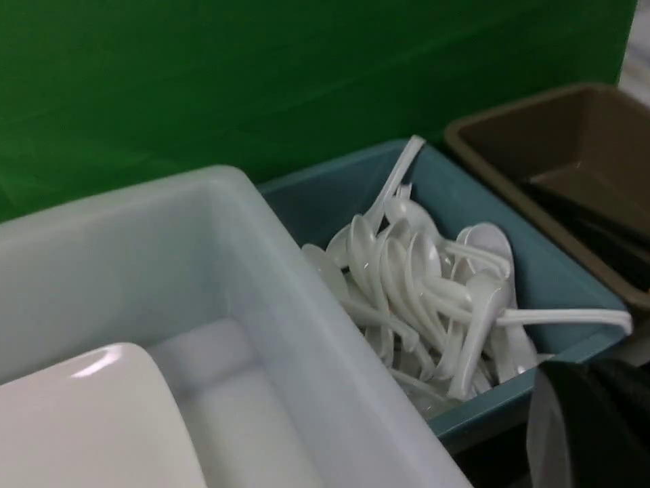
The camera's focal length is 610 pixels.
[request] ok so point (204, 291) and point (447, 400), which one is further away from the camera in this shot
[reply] point (204, 291)
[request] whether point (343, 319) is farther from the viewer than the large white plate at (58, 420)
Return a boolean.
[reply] False
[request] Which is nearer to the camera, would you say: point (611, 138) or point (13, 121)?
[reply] point (13, 121)
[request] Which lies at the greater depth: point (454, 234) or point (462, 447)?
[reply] point (454, 234)
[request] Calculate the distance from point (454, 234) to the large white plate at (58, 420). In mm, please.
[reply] 388
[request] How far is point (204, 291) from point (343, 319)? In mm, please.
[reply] 211
